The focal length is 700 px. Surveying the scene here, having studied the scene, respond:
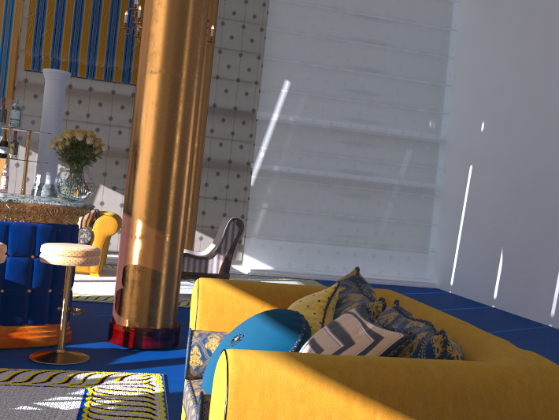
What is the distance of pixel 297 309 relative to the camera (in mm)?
2809

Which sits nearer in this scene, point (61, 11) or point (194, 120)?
point (194, 120)

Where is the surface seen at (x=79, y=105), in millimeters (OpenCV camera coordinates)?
(-3177, -1673, 11343)

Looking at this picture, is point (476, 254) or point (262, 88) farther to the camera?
point (262, 88)

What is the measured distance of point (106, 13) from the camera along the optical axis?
36.8 ft

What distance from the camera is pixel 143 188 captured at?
17.6 ft

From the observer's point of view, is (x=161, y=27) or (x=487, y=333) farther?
(x=161, y=27)

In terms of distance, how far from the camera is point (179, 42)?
5365mm

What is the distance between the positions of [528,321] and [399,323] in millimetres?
7252

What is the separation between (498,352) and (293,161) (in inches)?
388

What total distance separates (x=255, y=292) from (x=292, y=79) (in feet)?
29.4

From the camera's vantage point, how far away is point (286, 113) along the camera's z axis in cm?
1182

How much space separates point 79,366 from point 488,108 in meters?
8.16

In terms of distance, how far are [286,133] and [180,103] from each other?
6.51 metres

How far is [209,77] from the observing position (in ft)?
32.9

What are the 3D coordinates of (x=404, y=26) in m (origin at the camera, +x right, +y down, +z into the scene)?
(2.20, -3.23, 12.16)

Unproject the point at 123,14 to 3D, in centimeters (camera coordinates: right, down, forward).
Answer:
(-249, -311, 1128)

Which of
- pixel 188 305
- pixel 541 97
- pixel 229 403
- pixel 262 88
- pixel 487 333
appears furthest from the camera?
pixel 262 88

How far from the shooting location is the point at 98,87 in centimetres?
1138

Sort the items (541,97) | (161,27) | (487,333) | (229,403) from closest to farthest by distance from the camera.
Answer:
(229,403), (487,333), (161,27), (541,97)

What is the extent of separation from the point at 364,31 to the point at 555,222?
5028 millimetres

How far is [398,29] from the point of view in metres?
12.1

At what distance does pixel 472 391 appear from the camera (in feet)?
5.87
